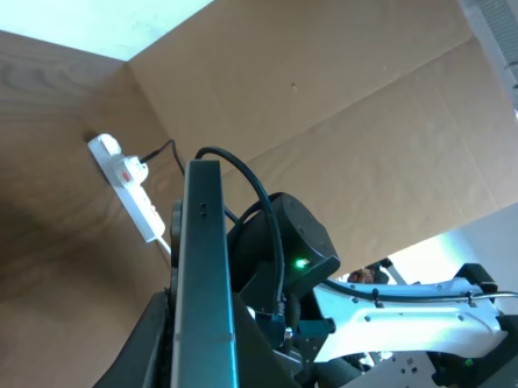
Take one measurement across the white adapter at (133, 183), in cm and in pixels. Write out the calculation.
Actual span: about 21.0 cm
Edges: (102, 134), (163, 231)
Apparent span = sqrt((163 - 102)^2 + (231 - 134)^2) = 115 px
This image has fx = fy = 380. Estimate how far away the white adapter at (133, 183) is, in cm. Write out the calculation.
Depth = focal length * actual span / apparent span = 380 * 21.0 / 115 = 69.4 cm
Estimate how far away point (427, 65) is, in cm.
88.6
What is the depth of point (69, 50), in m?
0.802
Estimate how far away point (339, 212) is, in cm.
99.0
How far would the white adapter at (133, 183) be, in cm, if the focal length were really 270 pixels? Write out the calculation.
Depth = focal length * actual span / apparent span = 270 * 21.0 / 115 = 49.3 cm
